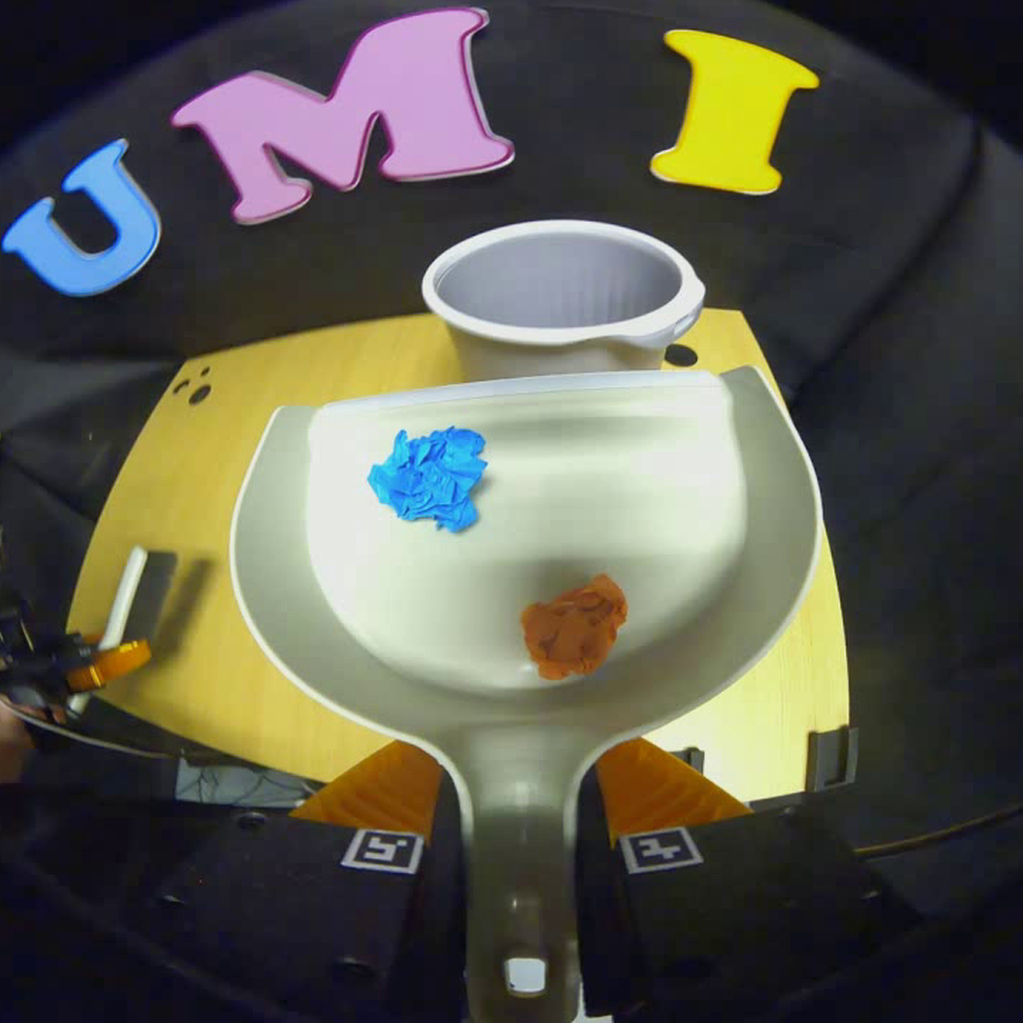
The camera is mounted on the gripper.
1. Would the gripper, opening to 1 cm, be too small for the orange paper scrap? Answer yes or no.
Yes
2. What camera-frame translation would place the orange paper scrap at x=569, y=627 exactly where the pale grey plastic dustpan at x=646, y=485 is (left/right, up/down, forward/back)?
3.1 cm to the right, then 5.5 cm up, then 2.0 cm forward
